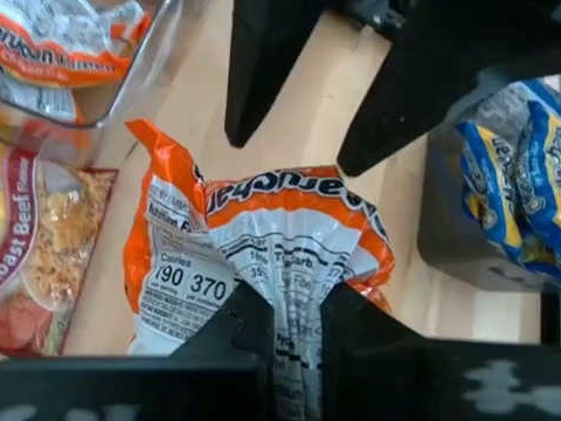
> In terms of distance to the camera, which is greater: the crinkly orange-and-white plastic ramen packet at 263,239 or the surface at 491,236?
surface at 491,236
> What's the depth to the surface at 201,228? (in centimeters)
10.9
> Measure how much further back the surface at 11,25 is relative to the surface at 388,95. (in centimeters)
7.5
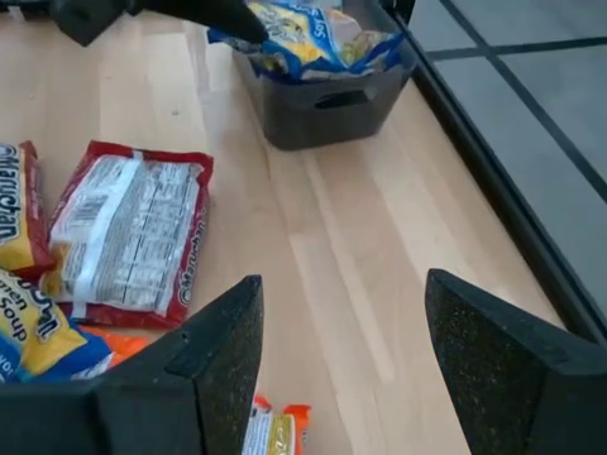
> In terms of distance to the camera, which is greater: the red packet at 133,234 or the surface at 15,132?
surface at 15,132
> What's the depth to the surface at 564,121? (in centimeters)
175.6
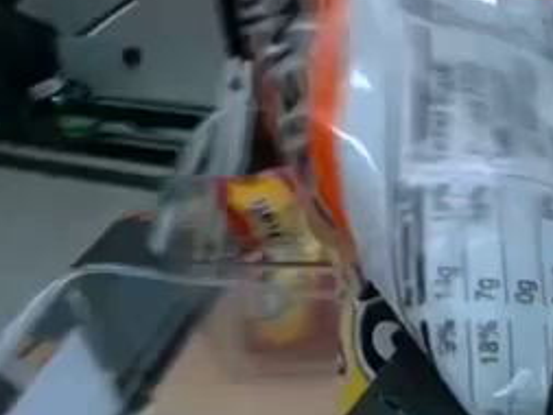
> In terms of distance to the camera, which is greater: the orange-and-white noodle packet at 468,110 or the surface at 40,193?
surface at 40,193
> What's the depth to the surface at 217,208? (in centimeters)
46.2
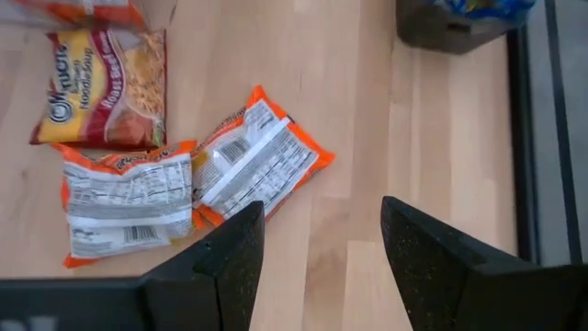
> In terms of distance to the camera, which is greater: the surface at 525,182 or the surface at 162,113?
surface at 525,182
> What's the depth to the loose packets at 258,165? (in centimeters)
31.1
